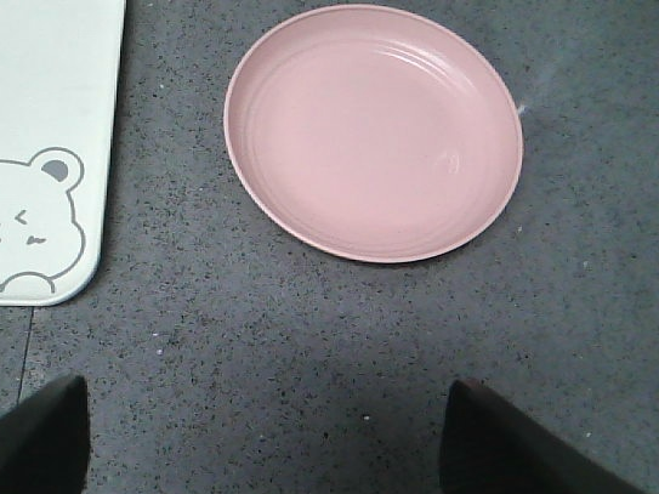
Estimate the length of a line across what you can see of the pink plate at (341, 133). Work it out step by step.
Real span ≈ 19.7 cm
Edges: (226, 133), (521, 133)
Span in the image = 521 − 226 = 295 px
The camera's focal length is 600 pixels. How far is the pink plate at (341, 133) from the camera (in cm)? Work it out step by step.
Depth = focal length × real span ÷ span in the image = 600 × 19.7 ÷ 295 = 40.1 cm
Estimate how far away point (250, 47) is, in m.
0.451
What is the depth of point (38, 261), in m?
0.373
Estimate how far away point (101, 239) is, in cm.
37.4
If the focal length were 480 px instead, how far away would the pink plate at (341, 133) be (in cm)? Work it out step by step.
Depth = focal length × real span ÷ span in the image = 480 × 19.7 ÷ 295 = 32.1 cm
